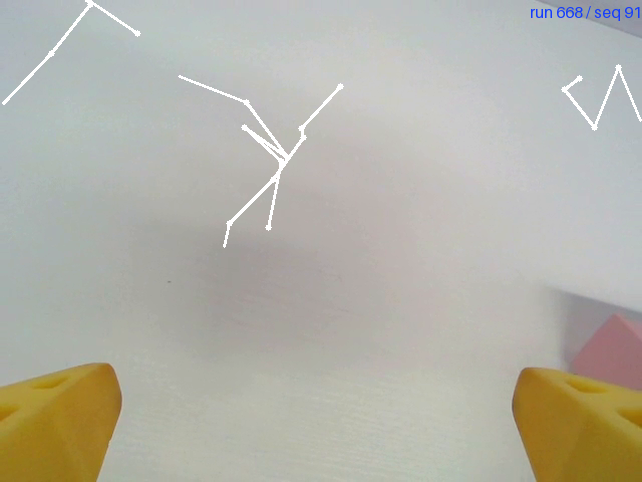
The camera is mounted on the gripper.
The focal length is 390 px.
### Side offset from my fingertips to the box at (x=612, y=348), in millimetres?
163 right

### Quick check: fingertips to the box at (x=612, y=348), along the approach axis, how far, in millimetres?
105

